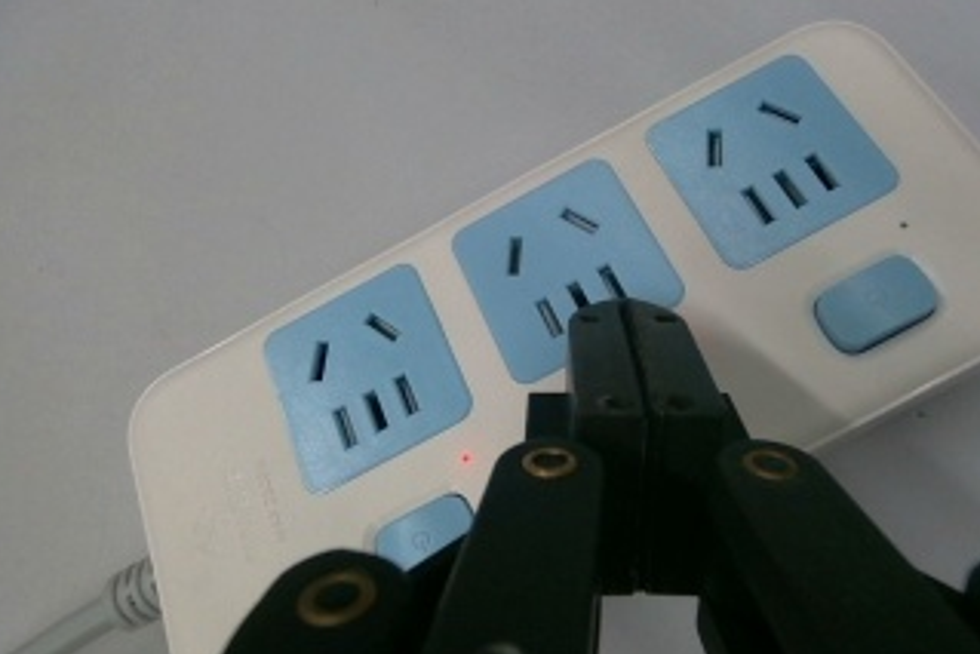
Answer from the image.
What's the biggest dimension of the small blue switch at (880, 299)?

Along its longest axis, the small blue switch at (880, 299) measures 1.8 centimetres.

Can I get the width of the small blue switch at (880, 299)?

The small blue switch at (880, 299) has a width of 1.1 centimetres.

Can you tell how far the power strip is from the camera?

The camera is separated from the power strip by 11.6 centimetres.

